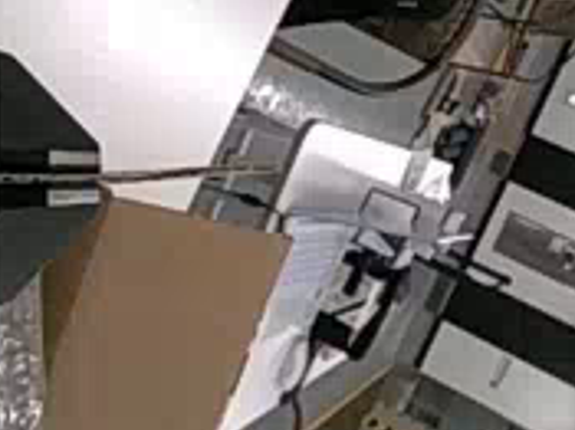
What's the distance between the surface at column 363, row 339 and the surface at column 550, row 346?
1. 27.93 metres 2. 51.83 metres 3. 8.11 metres 4. 15.05 metres
Answer: 3
Depth estimate for the surface at column 261, row 365, please.
1. 0.93 metres 2. 2.57 metres 3. 1.83 metres 4. 1.31 metres
Answer: 4
Looking at this photo, what's the depth of the surface at column 290, row 313?
1. 1.31 metres 2. 2.45 metres
Answer: 1
